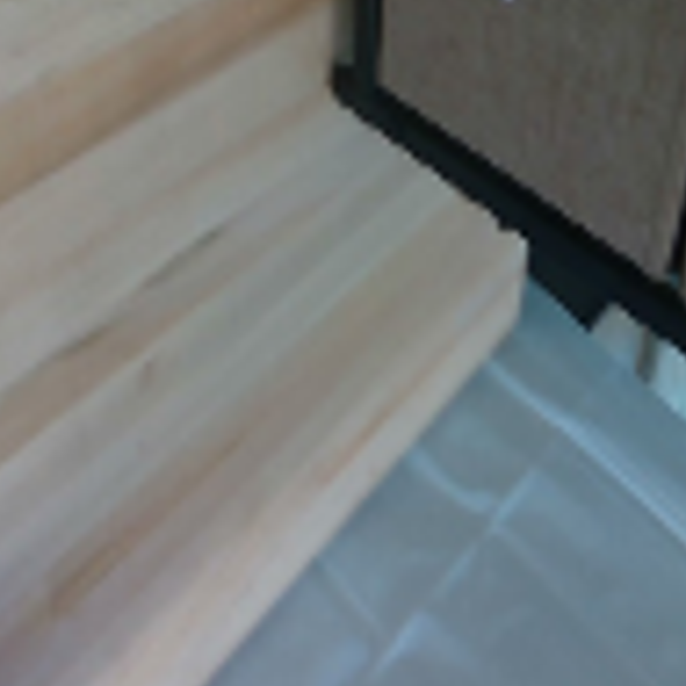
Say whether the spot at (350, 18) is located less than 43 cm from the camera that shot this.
no
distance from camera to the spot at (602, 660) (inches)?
30.0 in
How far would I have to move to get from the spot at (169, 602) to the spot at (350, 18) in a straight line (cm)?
33.7 cm
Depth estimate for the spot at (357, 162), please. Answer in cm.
66.3 cm
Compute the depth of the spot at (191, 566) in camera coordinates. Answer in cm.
65.9 cm
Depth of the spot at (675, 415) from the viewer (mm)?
923 mm
